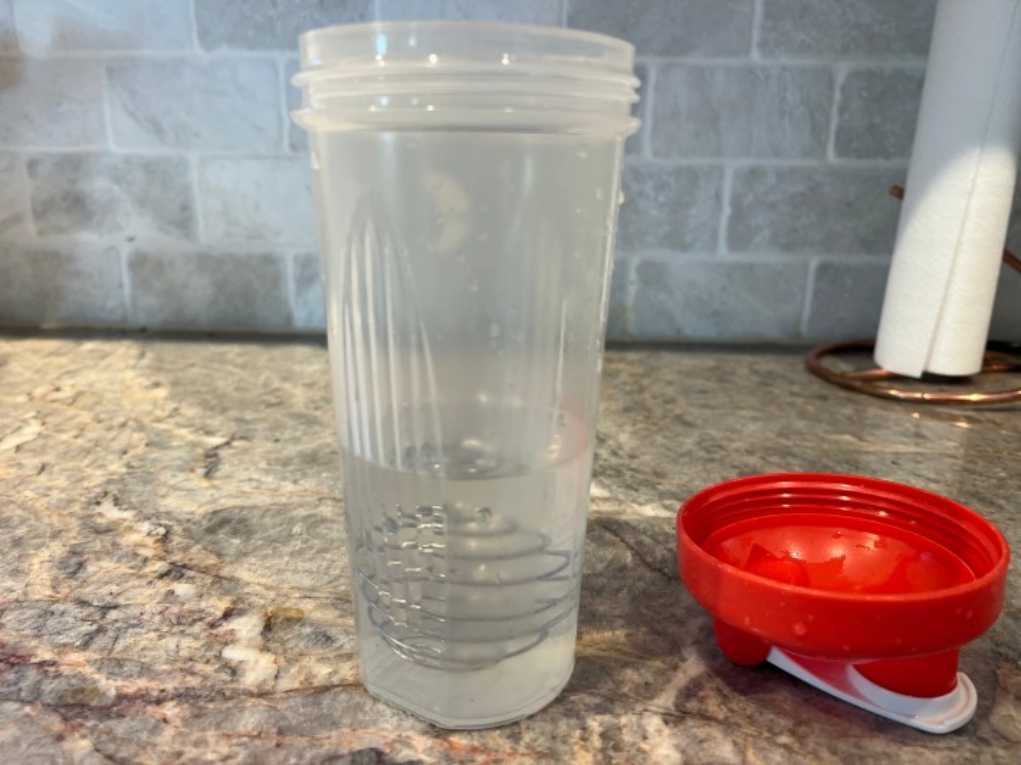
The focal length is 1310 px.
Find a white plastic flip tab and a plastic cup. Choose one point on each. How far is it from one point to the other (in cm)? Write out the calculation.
White plastic flip tab: pixel (882, 696), depth ≈ 37.9 cm
Plastic cup: pixel (466, 340), depth ≈ 35.8 cm
Offset across the image ≈ 15.8 cm
Depth offset = 37.9 - 35.8 = 2.1 cm
Distance = √(offset across the image² + depth offset²) = √(15.8² + 2.1²) = 15.9 cm
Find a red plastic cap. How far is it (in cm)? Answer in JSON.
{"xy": [841, 568], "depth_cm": 41.5}
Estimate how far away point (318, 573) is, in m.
0.460
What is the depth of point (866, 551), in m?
0.420
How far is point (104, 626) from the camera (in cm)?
42.2
